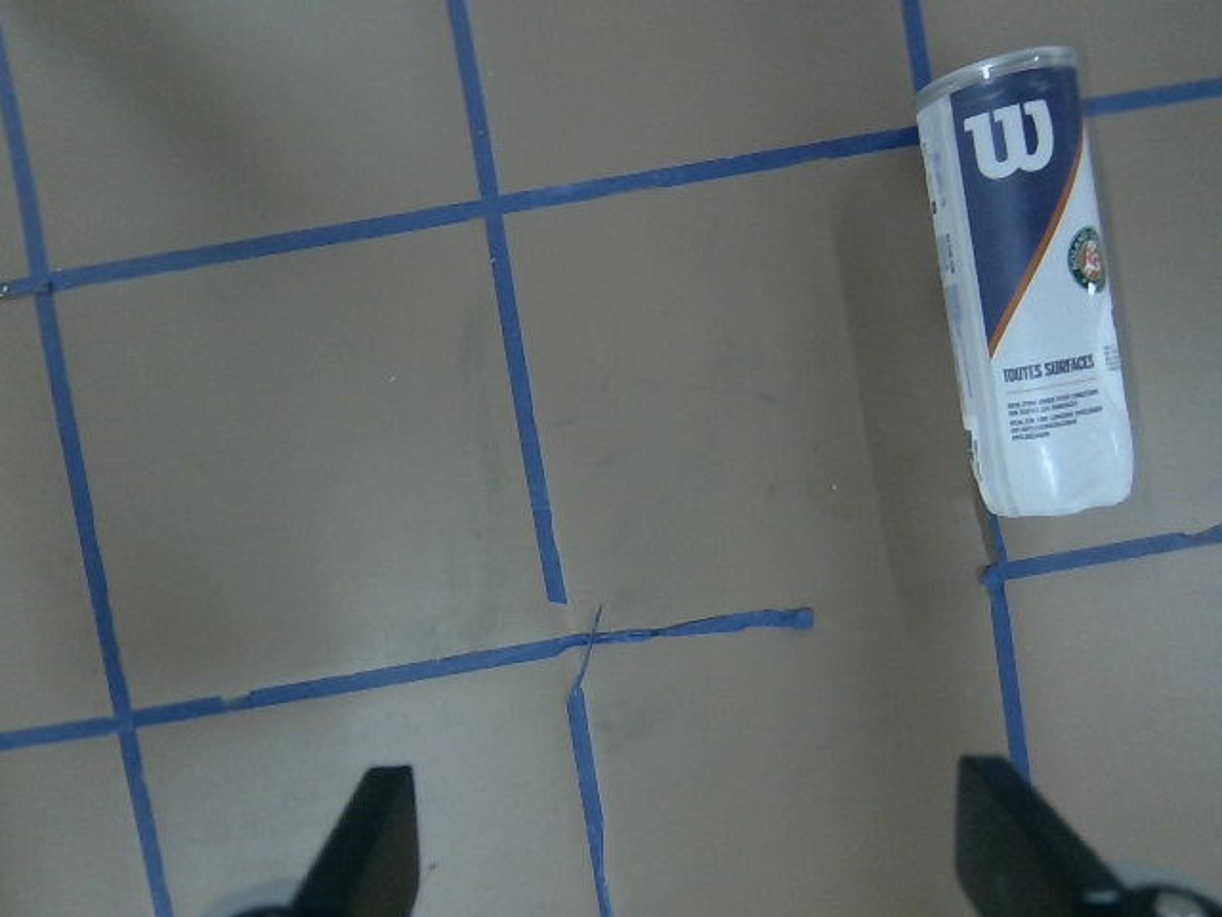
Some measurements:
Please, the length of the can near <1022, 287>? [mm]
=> Looks like 217 millimetres.
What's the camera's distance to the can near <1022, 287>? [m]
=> Approximately 0.414 metres.
